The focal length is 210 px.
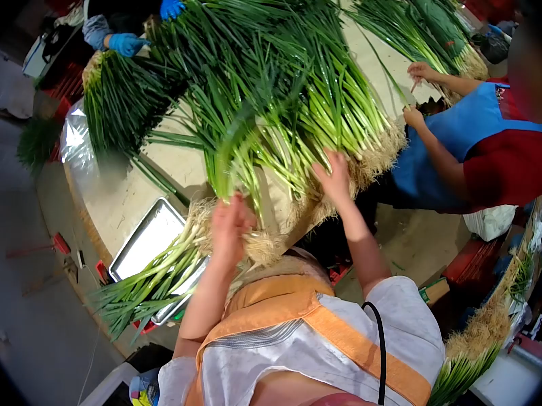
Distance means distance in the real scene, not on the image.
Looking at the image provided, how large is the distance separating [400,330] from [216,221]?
309mm

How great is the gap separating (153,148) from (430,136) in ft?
2.962

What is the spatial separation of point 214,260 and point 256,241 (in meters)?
0.078

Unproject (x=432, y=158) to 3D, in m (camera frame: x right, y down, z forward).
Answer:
(0.506, -0.139, 0.503)

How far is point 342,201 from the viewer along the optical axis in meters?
0.441

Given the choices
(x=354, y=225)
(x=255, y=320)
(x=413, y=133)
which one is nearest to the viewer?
(x=255, y=320)

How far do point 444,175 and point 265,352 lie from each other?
2.074 ft

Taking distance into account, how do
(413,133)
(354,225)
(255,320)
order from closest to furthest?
(255,320) → (354,225) → (413,133)

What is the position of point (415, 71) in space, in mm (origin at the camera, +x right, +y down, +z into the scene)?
(545, -501, 531)

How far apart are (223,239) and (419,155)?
76.7 centimetres

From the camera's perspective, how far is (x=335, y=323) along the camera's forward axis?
0.214 metres

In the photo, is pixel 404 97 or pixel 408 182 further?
pixel 408 182

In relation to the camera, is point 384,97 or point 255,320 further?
point 384,97

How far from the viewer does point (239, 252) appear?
13.69 inches

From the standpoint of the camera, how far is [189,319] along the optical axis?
0.329m

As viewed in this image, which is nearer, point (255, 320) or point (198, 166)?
point (255, 320)

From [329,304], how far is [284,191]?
16.14 inches

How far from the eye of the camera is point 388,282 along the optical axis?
31.7cm

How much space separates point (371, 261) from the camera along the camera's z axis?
38.6 centimetres

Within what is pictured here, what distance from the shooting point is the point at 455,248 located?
1.422 m

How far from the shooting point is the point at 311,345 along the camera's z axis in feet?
0.679

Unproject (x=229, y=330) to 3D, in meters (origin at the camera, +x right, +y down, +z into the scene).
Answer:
(-0.058, 0.174, 0.244)

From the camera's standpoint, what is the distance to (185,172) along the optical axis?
2.078 ft
